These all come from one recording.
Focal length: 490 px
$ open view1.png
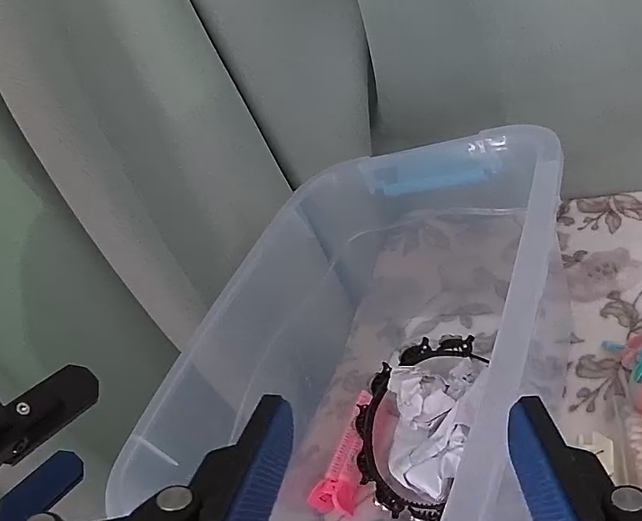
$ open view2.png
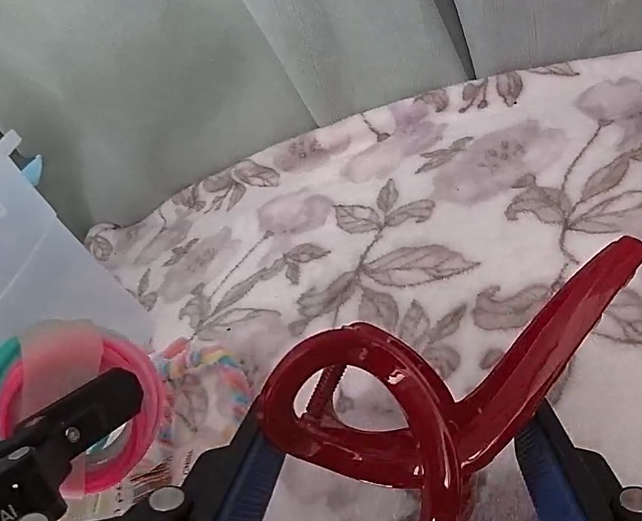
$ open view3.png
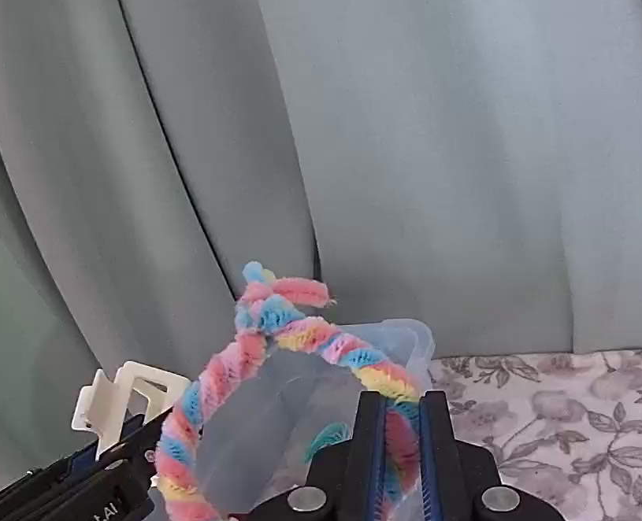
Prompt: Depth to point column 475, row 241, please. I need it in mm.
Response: 458 mm.

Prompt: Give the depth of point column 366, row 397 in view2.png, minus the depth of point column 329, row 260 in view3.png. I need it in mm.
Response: -354 mm.

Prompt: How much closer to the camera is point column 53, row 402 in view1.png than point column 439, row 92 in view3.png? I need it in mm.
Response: 229 mm.

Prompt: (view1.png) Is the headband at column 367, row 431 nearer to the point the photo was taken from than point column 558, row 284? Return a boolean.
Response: False

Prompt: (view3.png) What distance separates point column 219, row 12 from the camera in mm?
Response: 426 mm.

